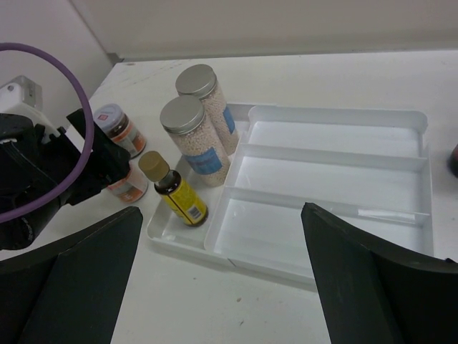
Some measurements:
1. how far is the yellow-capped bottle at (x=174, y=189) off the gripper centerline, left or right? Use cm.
About 6.4 cm left, I think.
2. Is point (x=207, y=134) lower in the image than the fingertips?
No.
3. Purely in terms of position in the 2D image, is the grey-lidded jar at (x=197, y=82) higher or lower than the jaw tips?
In the 2D image, the grey-lidded jar at (x=197, y=82) appears higher than the jaw tips.
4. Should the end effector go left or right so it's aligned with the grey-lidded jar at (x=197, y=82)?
It's left for the grey-lidded jar at (x=197, y=82).
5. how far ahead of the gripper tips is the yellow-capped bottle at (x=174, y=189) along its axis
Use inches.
I'd say 5.2 in.
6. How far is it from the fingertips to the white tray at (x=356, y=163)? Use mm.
approx 326 mm
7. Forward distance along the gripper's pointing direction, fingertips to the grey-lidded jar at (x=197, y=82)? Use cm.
It's 26.1 cm.
